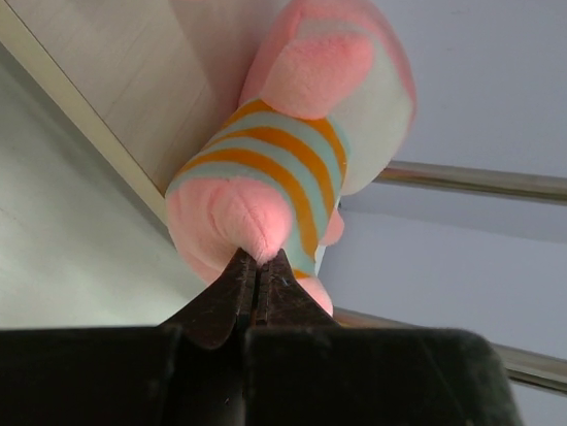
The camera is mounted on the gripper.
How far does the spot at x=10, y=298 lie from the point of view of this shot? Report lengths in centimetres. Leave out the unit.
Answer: 18.1
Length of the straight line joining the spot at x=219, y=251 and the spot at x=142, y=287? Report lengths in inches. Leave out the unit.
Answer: 6.0
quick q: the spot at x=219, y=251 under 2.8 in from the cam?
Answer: No.
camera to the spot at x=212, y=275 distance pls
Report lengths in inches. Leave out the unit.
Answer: 5.9
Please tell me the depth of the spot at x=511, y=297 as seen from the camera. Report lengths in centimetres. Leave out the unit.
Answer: 67.2
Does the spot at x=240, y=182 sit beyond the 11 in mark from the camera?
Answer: No.
